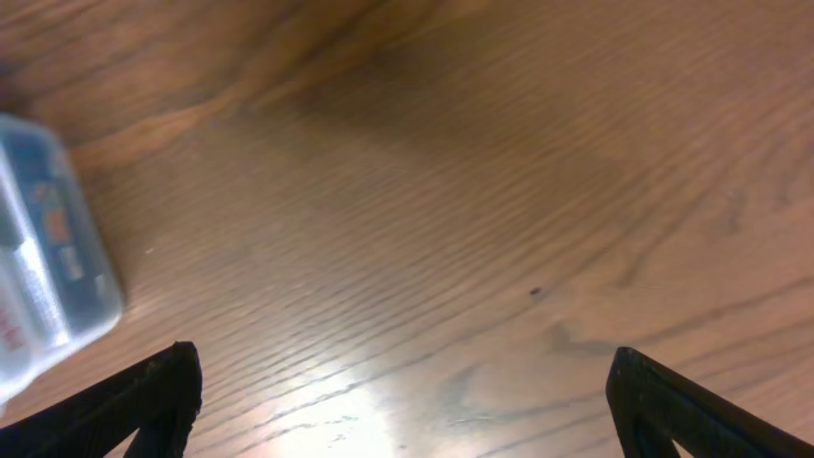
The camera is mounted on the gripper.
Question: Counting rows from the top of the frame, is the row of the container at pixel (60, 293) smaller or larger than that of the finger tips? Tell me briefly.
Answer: The row number is smaller for the container at pixel (60, 293).

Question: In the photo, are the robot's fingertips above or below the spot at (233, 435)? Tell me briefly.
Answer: In the photo, the robot's fingertips are above the spot at (233, 435).

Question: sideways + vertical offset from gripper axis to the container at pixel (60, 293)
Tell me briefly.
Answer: Move the gripper 15.2cm left and 3.0cm down.

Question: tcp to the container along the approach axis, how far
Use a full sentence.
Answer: Along where the gripper points, the separation between its tips and the container is 7.9cm.

